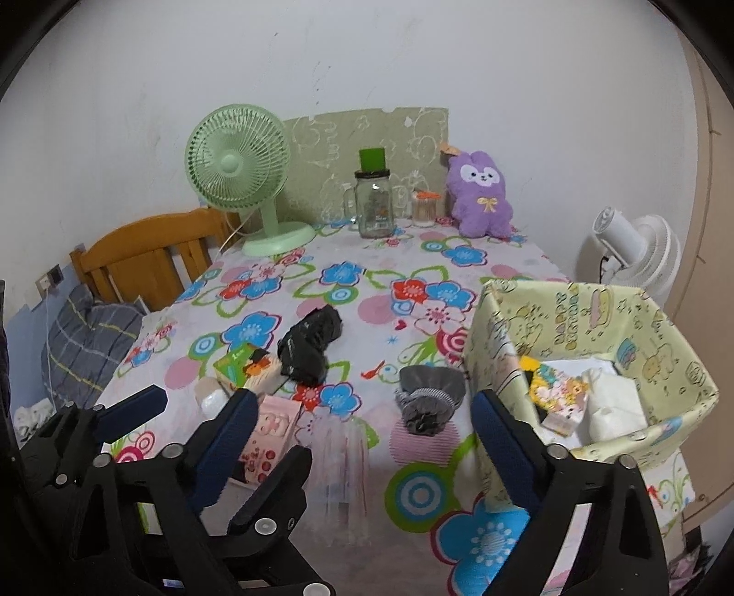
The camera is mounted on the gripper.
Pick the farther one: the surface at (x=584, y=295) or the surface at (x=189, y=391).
the surface at (x=189, y=391)
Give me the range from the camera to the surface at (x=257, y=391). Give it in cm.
~24.8 cm
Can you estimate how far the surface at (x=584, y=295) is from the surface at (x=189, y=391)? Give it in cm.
~42.1 cm
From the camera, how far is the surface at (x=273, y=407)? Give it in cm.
~24.2 cm
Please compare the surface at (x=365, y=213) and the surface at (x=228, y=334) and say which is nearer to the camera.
the surface at (x=228, y=334)
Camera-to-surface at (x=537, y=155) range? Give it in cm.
~54.3 cm
